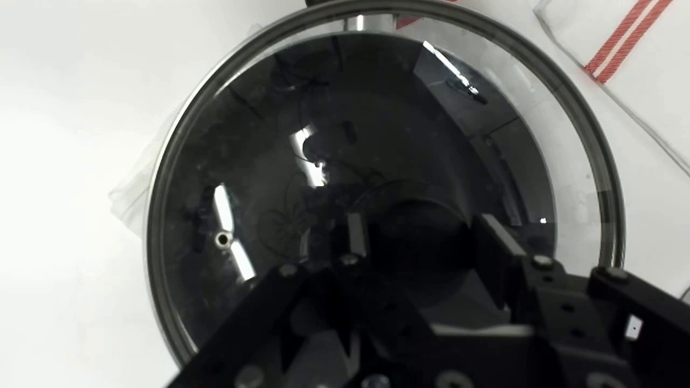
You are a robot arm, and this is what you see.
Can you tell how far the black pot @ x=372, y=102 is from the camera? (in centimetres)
21.8
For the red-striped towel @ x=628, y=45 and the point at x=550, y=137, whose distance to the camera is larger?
red-striped towel @ x=628, y=45
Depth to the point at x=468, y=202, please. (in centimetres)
21.7
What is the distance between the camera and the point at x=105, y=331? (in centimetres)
33.2
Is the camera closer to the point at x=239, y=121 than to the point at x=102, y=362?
Yes
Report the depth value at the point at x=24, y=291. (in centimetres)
32.4
